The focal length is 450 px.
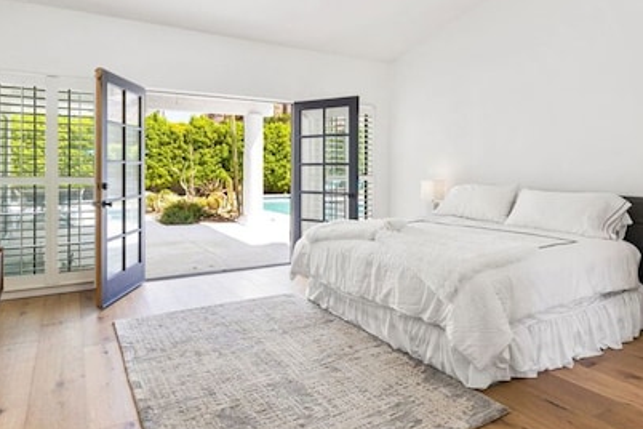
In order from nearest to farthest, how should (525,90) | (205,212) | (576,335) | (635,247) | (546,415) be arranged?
1. (546,415)
2. (576,335)
3. (635,247)
4. (525,90)
5. (205,212)

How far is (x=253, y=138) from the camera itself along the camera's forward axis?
374 inches

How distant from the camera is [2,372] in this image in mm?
2759

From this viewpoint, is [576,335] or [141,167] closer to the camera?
[576,335]

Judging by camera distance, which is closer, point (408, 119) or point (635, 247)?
point (635, 247)

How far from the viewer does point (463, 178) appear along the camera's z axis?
17.0 ft

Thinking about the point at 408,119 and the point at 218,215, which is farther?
the point at 218,215

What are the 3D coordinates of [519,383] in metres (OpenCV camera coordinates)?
(1.11, 0.94, 2.61)

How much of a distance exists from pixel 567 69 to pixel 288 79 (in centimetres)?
307

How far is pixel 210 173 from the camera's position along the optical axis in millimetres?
10402

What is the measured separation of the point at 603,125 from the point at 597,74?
18.1 inches

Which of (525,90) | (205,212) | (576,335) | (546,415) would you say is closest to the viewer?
(546,415)

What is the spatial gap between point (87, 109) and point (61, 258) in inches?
57.0

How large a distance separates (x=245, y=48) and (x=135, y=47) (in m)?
1.22

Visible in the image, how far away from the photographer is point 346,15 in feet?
15.8

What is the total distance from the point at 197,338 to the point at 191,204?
22.7 ft

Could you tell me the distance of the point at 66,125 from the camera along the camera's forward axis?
430 cm

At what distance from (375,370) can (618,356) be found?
1640 mm

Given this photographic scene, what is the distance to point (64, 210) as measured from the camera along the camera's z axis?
14.3 ft

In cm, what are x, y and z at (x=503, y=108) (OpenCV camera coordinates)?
(194, -115, 468)

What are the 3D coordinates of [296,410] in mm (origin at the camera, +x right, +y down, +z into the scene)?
(-118, 945, 2301)

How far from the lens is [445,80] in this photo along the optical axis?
210 inches

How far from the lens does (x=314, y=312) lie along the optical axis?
374 centimetres
